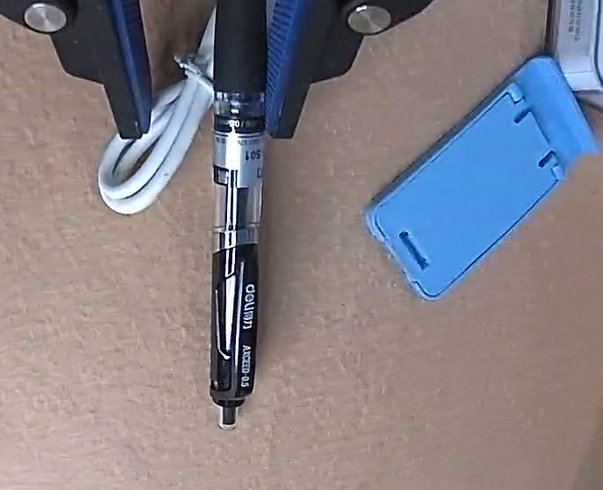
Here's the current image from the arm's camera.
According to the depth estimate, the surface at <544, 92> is 6.1 in from the camera.
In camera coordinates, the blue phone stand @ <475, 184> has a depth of 6.1 in.
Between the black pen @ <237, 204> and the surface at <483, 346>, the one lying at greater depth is the surface at <483, 346>.
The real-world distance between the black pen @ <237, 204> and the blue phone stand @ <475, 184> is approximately 2.9 in.
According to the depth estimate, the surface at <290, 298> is 6.1 in from the camera.
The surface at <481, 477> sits 7.5 in from the camera.
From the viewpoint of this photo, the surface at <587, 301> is 7.2 in away.
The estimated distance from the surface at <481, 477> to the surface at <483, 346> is 2.3 in.
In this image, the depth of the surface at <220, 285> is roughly 5.3 in.
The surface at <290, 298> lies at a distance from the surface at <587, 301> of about 4.5 in.
